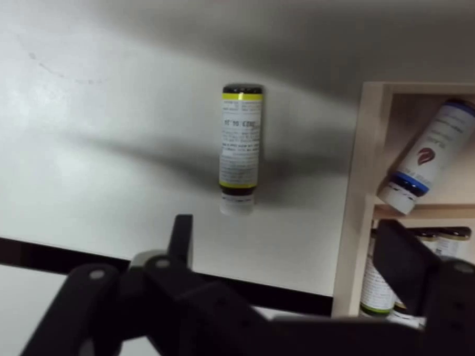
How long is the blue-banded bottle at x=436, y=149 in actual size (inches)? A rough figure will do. 3 in
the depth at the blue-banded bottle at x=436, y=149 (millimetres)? 241 mm
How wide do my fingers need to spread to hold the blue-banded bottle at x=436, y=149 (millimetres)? 25 mm
